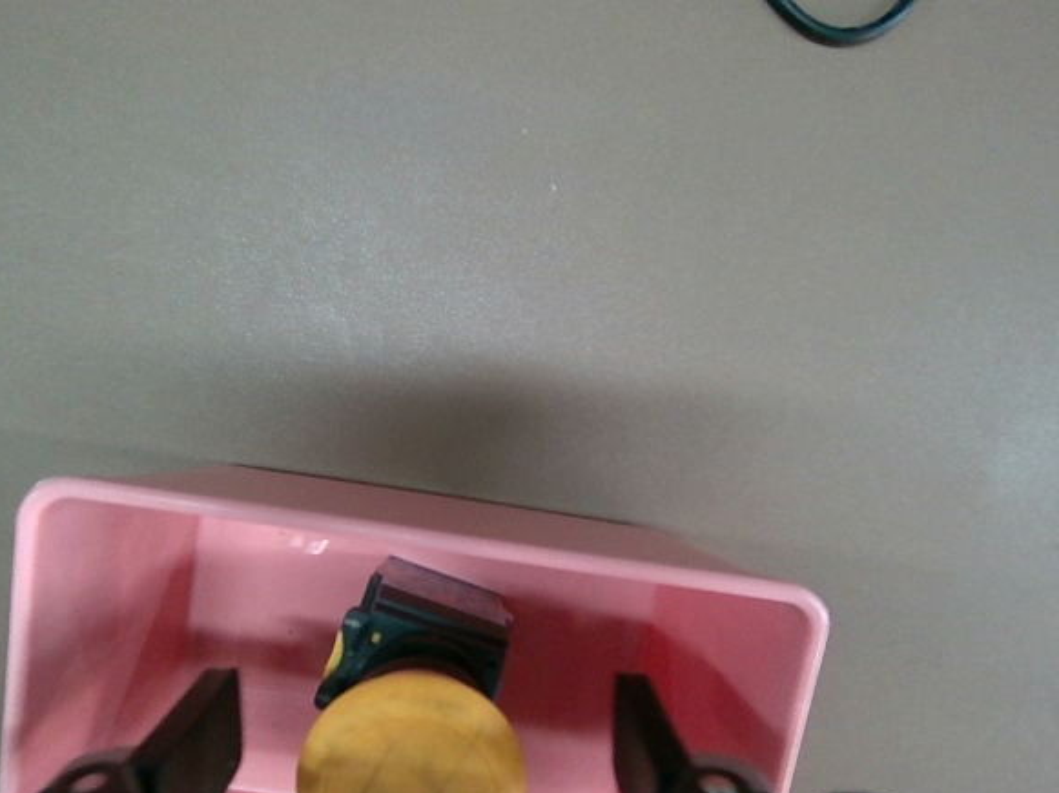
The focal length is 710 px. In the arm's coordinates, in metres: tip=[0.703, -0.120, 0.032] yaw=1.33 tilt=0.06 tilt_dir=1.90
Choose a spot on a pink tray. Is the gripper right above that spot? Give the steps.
Pink tray: pixel (95, 564)
Going straight down, the gripper lands at: (433, 697)
Error right in the image ≈ -0.064 m
Error up in the image ≈ 0.039 m
Image right, in the arm's axes = (cos(yaw), sin(yaw)) = (cos(1.33), sin(1.33)) = (0.238, 0.971)
Image up, in the arm's axes = (-sin(yaw), cos(yaw)) = (-0.971, 0.238)
Move = error right × image right + error up × image up = -0.064 × (0.238, 0.971) + 0.039 × (-0.971, 0.238) = (-0.053, -0.053) m
New position = tip + move = (0.703, -0.120) + (-0.053, -0.053) = (0.650, -0.173) m
Distance to move = √((-0.053)² + (-0.053)²) = 0.075 m
Lined up (within 0.02 m)? 0.075 ≥ 0.02, so no
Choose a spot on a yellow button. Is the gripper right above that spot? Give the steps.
Yellow button: pixel (411, 773)
Going straight down, the gripper lands at: (433, 697)
Error right in the image ≈ -0.002 m
Error up in the image ≈ 0.010 m (as if seen from straight overhead; perspective puts the point's pixel below the landing spot)
Image right, in the arm's axes = (cos(yaw), sin(yaw)) = (cos(1.33), sin(1.33)) = (0.238, 0.971)
Image up, in the arm's axes = (-sin(yaw), cos(yaw)) = (-0.971, 0.238)
Move = error right × image right + error up × image up = -0.002 × (0.238, 0.971) + 0.010 × (-0.971, 0.238) = (-0.010, 0.000) m
New position = tip + move = (0.703, -0.120) + (-0.010, 0.000) = (0.693, -0.120) m
Distance to move = √((-0.010)² + 0.000²) = 0.010 m
Lined up (within 0.02 m)? 0.010 < 0.02, so yes
